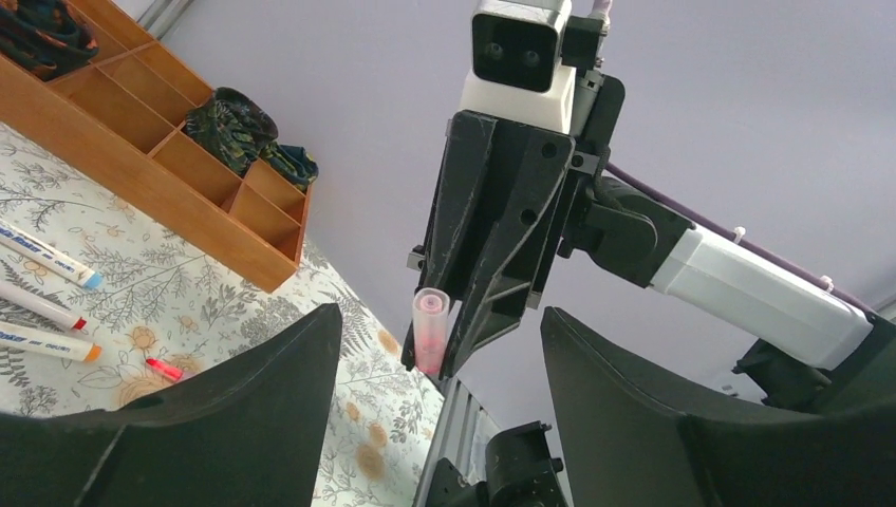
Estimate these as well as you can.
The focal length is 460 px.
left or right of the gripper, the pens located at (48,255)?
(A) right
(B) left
B
